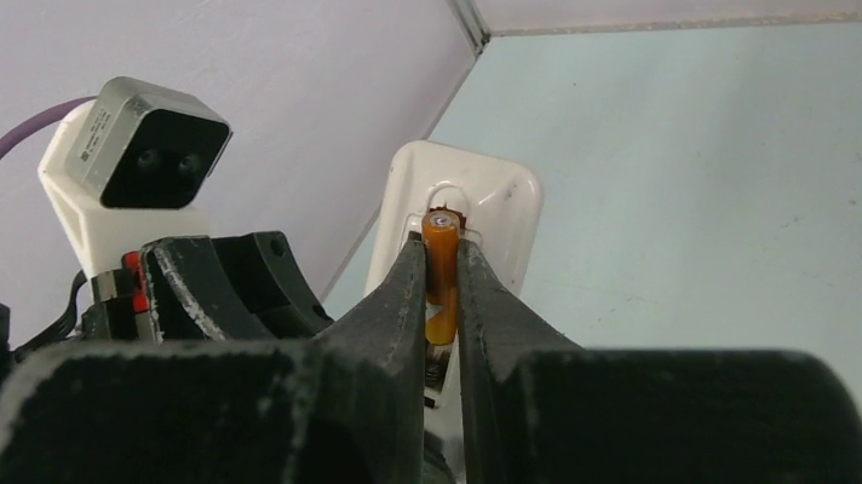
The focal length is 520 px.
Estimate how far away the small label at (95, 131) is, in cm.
18.3
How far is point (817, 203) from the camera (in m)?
0.478
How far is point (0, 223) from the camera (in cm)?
46.4
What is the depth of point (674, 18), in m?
0.728
